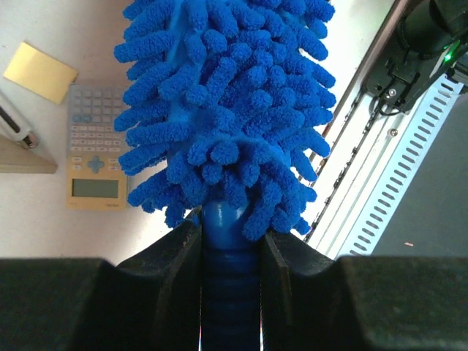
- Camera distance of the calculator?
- 36.4 centimetres.
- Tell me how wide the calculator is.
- 7.8 centimetres.
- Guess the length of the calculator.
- 15.8 centimetres.
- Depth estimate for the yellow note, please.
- 37.2 centimetres.
